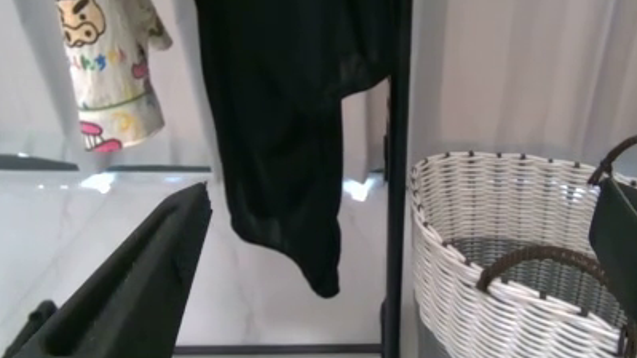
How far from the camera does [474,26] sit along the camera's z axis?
4.277 ft

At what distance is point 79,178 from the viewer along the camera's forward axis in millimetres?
1635

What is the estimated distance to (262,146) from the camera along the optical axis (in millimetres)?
617

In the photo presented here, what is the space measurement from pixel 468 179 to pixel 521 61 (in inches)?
28.11

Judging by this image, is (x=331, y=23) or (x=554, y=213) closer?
(x=331, y=23)

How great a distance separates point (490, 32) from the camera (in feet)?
4.285

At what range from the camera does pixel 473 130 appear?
1465 millimetres

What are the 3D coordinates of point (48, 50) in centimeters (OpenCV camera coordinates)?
(-72.3, -34.3, 147.8)

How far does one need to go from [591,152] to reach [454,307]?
112.8cm

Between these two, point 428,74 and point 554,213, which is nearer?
point 554,213

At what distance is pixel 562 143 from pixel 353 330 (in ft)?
2.814

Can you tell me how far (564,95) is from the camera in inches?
54.15

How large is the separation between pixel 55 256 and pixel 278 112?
100.2 cm

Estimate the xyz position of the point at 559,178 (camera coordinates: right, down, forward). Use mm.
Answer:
(346, -1, 716)

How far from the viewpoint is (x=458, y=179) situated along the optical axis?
0.773m

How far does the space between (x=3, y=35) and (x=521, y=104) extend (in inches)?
55.75

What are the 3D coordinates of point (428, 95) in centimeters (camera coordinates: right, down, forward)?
(30.4, -22.8, 141.9)

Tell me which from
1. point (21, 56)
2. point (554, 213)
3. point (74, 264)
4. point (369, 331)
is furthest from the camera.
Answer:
point (21, 56)

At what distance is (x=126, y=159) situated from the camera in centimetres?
164.7

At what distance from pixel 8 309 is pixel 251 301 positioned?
20.98 inches

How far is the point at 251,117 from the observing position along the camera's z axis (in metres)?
0.604

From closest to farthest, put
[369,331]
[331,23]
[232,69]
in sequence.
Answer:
1. [331,23]
2. [232,69]
3. [369,331]

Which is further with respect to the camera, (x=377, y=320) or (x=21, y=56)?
(x=21, y=56)
